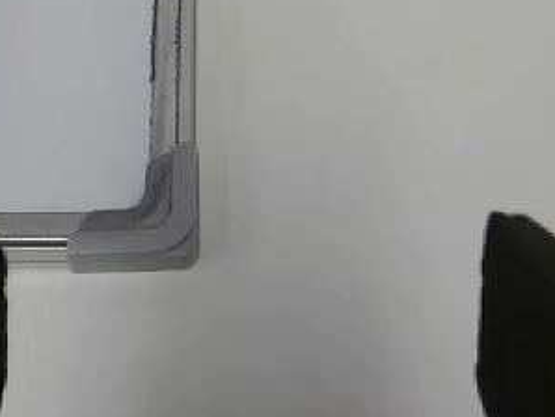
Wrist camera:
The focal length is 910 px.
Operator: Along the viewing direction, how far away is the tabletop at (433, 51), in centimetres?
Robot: Around 40.7 centimetres.
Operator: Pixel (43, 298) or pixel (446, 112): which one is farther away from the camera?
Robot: Pixel (446, 112) is the more distant one.
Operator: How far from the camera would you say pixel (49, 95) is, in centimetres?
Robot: Somewhere near 37.0 centimetres.
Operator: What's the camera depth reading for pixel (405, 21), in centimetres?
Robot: Roughly 41.4 centimetres from the viewpoint.
